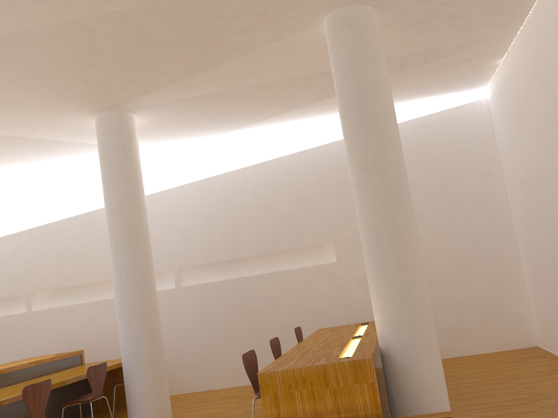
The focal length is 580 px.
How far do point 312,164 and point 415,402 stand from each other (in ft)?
13.6

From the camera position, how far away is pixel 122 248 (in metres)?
5.93

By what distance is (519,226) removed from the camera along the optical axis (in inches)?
265

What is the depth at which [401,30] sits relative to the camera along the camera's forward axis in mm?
4976

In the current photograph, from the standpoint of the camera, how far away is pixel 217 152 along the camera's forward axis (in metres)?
8.00

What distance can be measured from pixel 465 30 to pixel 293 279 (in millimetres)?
3733

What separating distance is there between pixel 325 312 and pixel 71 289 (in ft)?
12.1

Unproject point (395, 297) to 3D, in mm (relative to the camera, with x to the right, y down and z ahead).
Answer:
(830, 629, 4060)

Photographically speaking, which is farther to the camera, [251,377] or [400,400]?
[251,377]

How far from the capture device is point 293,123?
7.48 m

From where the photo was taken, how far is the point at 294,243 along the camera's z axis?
751cm

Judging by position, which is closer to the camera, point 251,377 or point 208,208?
point 251,377

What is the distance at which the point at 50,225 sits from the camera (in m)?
8.23

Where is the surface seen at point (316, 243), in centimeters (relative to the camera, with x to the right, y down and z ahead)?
(48, 44, 746)

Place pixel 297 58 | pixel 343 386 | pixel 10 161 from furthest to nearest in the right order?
pixel 10 161 → pixel 297 58 → pixel 343 386

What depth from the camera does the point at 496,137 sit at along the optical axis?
7.12 meters

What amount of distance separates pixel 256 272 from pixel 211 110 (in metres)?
2.39

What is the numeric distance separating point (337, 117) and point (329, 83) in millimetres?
1395

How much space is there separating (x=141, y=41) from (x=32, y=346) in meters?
5.24

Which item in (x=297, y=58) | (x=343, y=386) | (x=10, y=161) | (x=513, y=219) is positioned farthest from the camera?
(x=10, y=161)

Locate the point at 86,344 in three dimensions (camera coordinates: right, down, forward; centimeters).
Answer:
(-263, 185, 792)

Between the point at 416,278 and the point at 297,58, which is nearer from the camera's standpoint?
the point at 416,278

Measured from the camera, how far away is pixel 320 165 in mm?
7567
